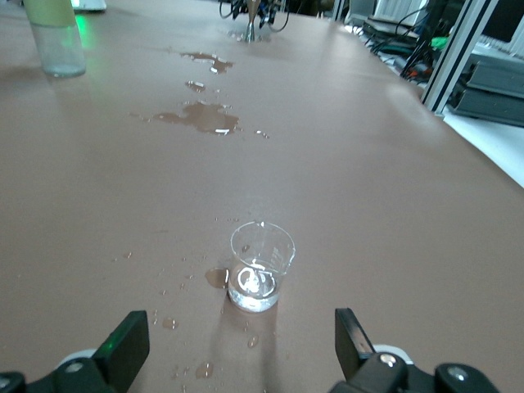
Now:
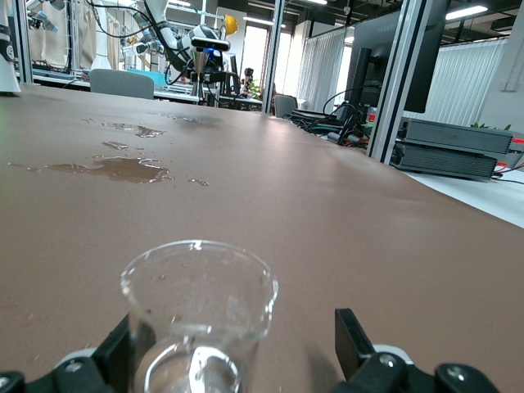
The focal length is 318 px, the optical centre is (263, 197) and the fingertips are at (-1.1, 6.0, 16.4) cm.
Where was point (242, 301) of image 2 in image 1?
[280, 251]
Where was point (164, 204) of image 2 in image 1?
[236, 158]
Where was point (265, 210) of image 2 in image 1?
[312, 168]
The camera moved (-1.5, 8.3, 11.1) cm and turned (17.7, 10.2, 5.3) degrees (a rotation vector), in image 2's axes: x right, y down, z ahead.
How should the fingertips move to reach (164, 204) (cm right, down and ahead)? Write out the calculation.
Match in image 1: (236, 158)
Lens distortion: small
Without the rotation = (236, 158) rotated by (-17.7, -10.2, -5.3) degrees = (177, 263)
Parallax in y = 263 - 204 = 59 px
Pixels from centre = 263 - 197 = 66 px
Depth = (focal length · move down - pixels from centre · move ahead) / parallax = (318 · 8.3 - 66 · 11.1) / 59 = (2639.4 - 732.6) / 59 = 1906.8 / 59 = 32.3 cm
Right of the camera = (x - centre x) · depth / focal length = (164 - 263) · 32.3 / 318 = -10.1 cm
Down from the camera = (y - centre y) · depth / focal length = (204 - 197) · 32.3 / 318 = 0.7 cm
From the fingertips = (right, down, depth) - fingertips = (-10.1, 0.7, 32.3) - (-1.1, 6.0, 16.4) = (-9.0, -5.3, 15.9) cm
Between the fingers? no
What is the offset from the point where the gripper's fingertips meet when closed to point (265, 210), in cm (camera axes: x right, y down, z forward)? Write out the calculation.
Match in image 1: (312, 168)
Lens distortion: small
Without the rotation = (312, 168) rotated by (-17.7, -10.2, -5.3) degrees = (257, 265)
Parallax in y = 265 - 210 = 55 px
Pixels from centre = 265 - 197 = 68 px
Depth = (focal length · move down - pixels from centre · move ahead) / parallax = (318 · 8.3 - 68 · 11.1) / 55 = (2639.4 - 754.8) / 55 = 1884.6 / 55 = 34.3 cm
Right of the camera = (x - centre x) · depth / focal length = (265 - 263) · 34.3 / 318 = 0.2 cm
Down from the camera = (y - centre y) · depth / focal length = (210 - 197) · 34.3 / 318 = 1.4 cm
From the fingertips = (right, down, depth) - fingertips = (0.2, 1.4, 34.3) - (-1.1, 6.0, 16.4) = (1.3, -4.6, 17.9) cm
Between the fingers? no
